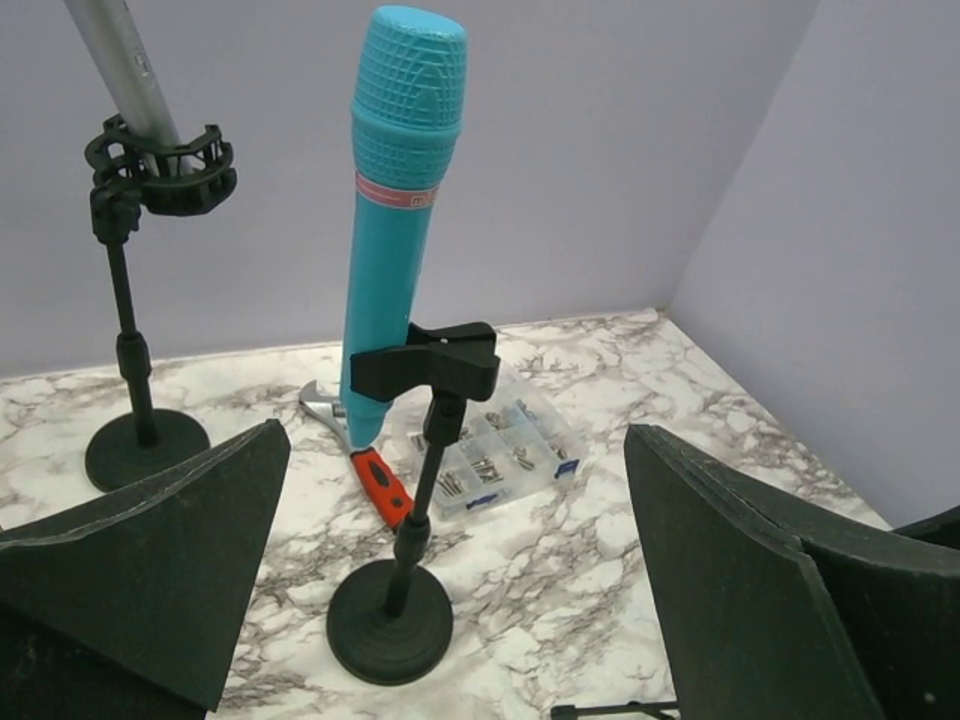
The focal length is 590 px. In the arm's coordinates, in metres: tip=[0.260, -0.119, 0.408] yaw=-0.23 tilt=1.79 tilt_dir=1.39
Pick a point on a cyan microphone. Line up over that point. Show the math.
Cyan microphone: pixel (411, 75)
Going straight down, the gripper lands: below the image
Gap right in the image ≈ -0.033 m
Gap up in the image ≈ 0.133 m
Image right, in the arm's axes = (cos(yaw), sin(yaw)) = (cos(-0.23), sin(-0.23)) = (0.974, -0.228)
Image up, in the arm's axes = (-sin(yaw), cos(yaw)) = (0.228, 0.974)
Move = gap right × image right + gap up × image up = -0.033 × (0.974, -0.228) + 0.133 × (0.228, 0.974) = (-0.002, 0.137) m
New position = tip + move = (0.260, -0.119) + (-0.002, 0.137) = (0.258, 0.018) m
Length of the move = √((-0.002)² + 0.137²) = 0.137 m
Lined up already (within 0.02 m)? 0.137 ≥ 0.02, so no
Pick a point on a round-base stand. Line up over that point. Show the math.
Round-base stand: pixel (387, 651)
Going straight down, the gripper lands: below the image
Gap right in the image ≈ 0.017 m
Gap up in the image ≈ 0.134 m
Image right, in the arm's axes = (cos(yaw), sin(yaw)) = (cos(-0.23), sin(-0.23)) = (0.974, -0.228)
Image up, in the arm's axes = (-sin(yaw), cos(yaw)) = (0.228, 0.974)
Move = gap right × image right + gap up × image up = 0.017 × (0.974, -0.228) + 0.134 × (0.228, 0.974) = (0.047, 0.127) m
New position = tip + move = (0.260, -0.119) + (0.047, 0.127) = (0.307, 0.008) m
Length of the move = √(0.047² + 0.127²) = 0.135 m
Lined up already (within 0.02 m)? 0.135 ≥ 0.02, so no
